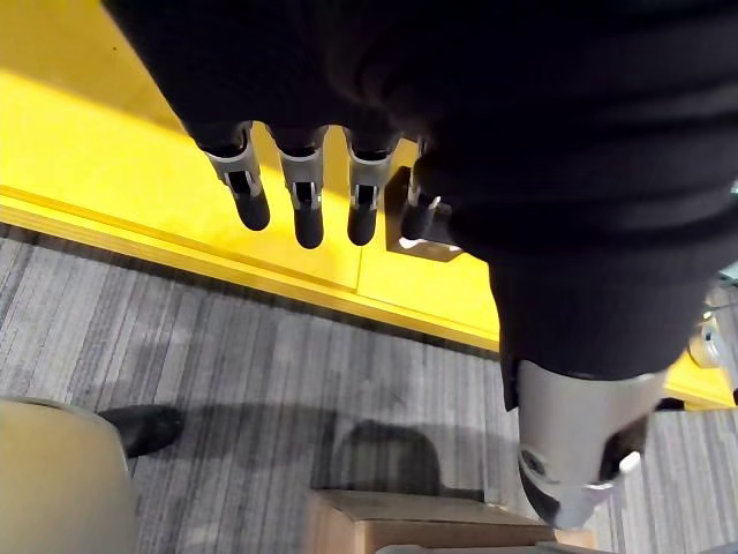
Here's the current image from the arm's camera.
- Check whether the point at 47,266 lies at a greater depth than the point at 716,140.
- Yep.
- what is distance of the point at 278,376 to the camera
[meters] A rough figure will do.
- It's about 0.57 m away.
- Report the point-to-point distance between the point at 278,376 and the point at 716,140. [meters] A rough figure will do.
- My estimate is 0.59 m.
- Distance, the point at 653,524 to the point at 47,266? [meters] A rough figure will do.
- Close to 1.33 m.
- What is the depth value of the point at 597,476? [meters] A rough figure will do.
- That's 0.07 m.
